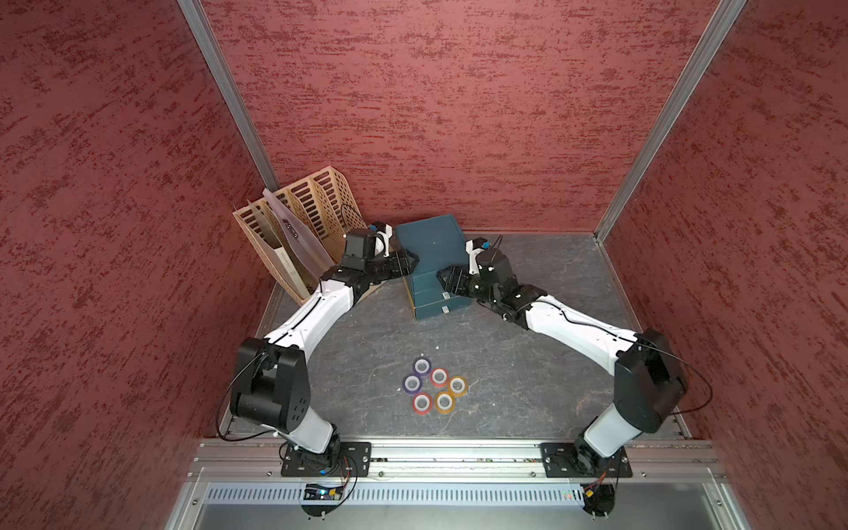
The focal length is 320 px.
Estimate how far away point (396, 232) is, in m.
0.924
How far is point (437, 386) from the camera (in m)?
0.871
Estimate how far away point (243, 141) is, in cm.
94.4
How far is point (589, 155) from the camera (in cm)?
101.8
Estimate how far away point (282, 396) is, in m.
0.443
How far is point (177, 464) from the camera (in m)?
0.711
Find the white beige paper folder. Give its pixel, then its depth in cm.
(275, 243), 78.6 cm
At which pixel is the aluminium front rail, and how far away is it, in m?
(433, 462), 0.768 m
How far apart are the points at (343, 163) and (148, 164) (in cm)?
50.6
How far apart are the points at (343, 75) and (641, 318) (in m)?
1.149
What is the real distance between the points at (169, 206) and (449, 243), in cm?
65.1
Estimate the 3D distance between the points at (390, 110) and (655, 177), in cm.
82.0
